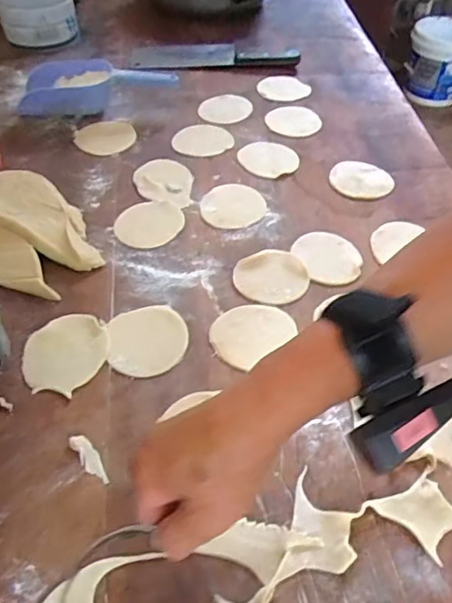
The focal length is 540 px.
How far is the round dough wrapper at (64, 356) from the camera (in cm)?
51.2
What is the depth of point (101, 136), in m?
0.755
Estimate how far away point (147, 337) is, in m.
0.523
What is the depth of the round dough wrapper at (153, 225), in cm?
64.0
